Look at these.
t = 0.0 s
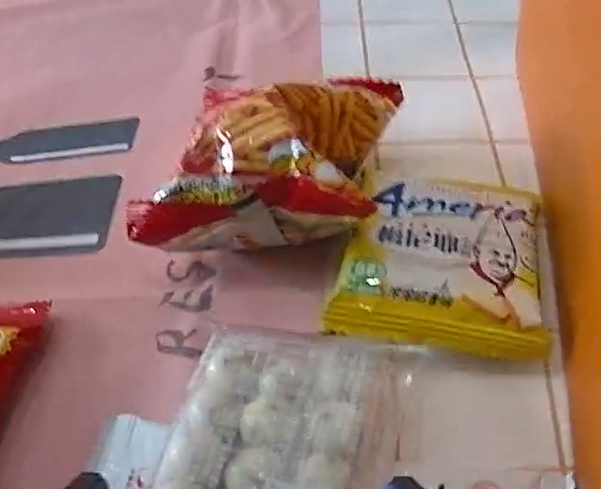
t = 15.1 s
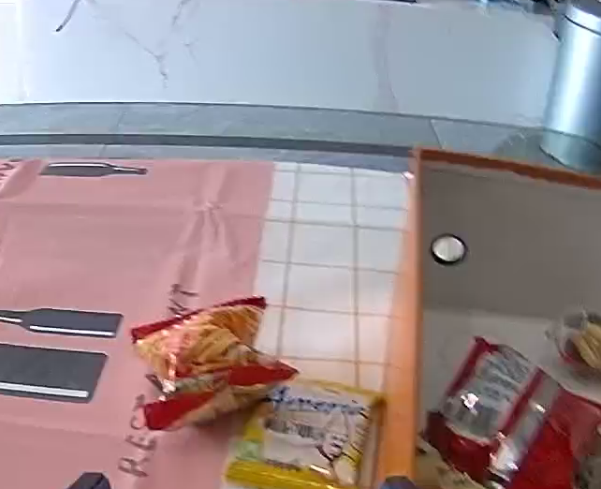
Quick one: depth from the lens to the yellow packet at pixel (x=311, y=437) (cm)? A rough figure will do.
36
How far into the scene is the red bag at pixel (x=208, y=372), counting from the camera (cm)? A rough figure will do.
35
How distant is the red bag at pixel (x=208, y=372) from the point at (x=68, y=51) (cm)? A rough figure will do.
163
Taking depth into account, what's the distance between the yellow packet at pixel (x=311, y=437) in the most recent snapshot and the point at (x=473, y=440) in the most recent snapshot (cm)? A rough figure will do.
9
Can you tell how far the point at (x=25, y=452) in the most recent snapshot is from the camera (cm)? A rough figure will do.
35
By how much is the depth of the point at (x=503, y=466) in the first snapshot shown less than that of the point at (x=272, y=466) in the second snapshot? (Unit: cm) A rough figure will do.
16
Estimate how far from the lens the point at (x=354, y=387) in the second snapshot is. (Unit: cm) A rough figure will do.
40
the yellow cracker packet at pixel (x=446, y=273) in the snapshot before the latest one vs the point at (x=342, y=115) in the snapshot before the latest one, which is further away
point at (x=342, y=115) in the snapshot before the latest one
